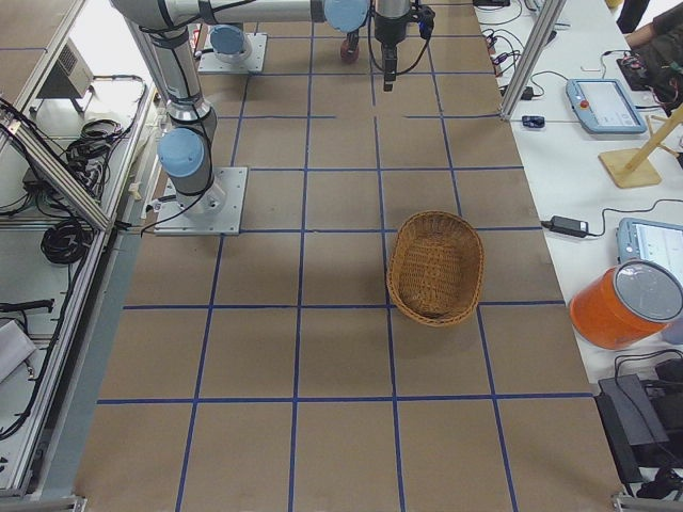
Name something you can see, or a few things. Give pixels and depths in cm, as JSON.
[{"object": "wooden stand", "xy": [633, 168], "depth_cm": 136.3}, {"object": "black power adapter", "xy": [560, 225], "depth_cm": 125.4}]
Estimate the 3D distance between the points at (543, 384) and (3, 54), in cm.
221.9
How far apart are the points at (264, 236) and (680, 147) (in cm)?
153.3
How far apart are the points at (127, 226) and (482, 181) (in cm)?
185.1
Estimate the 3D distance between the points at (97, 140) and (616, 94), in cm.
258.1
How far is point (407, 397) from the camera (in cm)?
94.9
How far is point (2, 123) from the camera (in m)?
1.366
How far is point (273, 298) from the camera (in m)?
1.079
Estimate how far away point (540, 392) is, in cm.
95.2
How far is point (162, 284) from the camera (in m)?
1.097
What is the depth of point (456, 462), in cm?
87.6
